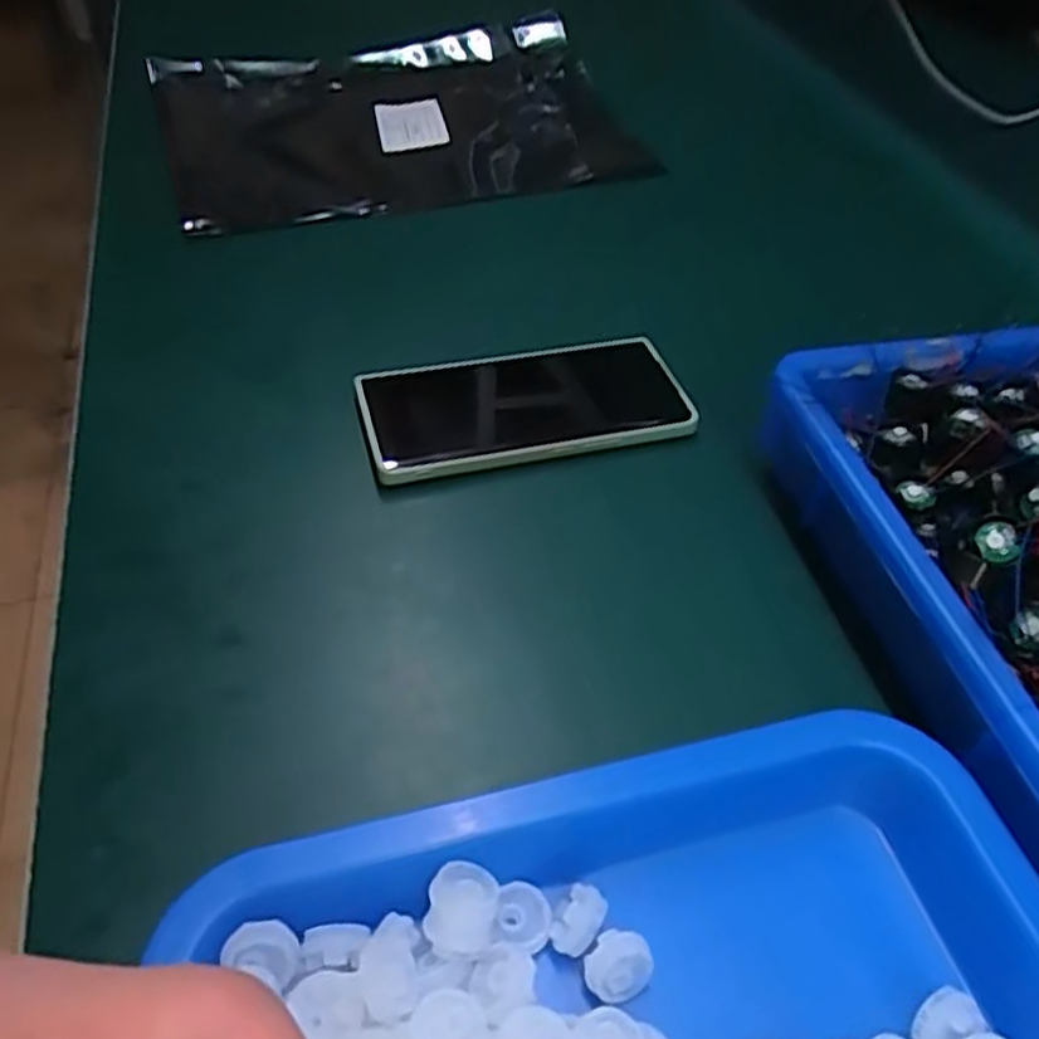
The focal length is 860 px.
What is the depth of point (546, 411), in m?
0.424
